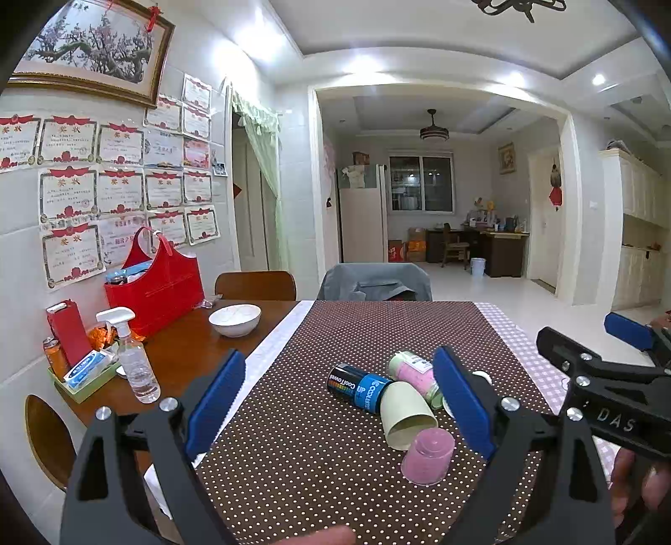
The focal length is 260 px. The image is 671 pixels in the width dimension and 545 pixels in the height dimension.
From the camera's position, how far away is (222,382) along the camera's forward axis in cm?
8.8

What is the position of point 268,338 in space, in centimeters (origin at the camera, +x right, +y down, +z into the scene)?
(-19.7, 16.3, 70.9)

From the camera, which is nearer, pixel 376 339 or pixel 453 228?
pixel 376 339

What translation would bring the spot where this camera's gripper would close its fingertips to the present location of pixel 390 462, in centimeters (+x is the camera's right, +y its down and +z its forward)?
(7.7, 22.9, 17.3)

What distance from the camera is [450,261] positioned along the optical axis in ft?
15.130

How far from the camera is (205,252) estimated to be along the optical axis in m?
1.358

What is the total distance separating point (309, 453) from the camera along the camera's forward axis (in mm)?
331

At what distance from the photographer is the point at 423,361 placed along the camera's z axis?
45.2cm

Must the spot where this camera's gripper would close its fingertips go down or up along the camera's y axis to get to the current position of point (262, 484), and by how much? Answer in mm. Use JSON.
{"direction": "down", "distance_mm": 251}

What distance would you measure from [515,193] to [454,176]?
1.411 m

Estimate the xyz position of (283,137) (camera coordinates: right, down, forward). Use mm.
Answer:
(-559, -1486, 2339)

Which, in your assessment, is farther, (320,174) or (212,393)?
(320,174)

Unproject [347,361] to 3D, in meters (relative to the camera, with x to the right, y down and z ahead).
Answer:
(0.025, 0.190, 0.589)

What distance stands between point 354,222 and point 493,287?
2.354 m

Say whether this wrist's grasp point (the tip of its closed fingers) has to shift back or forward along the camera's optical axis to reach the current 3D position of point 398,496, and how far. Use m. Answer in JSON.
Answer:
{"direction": "forward", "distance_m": 0.113}

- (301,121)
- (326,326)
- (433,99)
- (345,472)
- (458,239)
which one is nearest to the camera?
(345,472)

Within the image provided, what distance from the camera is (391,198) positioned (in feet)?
16.449

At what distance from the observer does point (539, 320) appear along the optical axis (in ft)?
6.733

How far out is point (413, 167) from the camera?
4.749m

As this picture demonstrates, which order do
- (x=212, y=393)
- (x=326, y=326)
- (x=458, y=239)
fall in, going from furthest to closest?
1. (x=458, y=239)
2. (x=326, y=326)
3. (x=212, y=393)

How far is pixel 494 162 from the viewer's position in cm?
415.5

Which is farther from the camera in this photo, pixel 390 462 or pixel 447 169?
pixel 447 169

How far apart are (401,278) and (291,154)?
1917 mm

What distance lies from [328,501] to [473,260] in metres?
4.129

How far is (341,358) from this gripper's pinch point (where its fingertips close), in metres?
0.495

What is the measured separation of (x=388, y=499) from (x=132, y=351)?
1.741 ft

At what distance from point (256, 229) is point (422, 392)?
2405mm
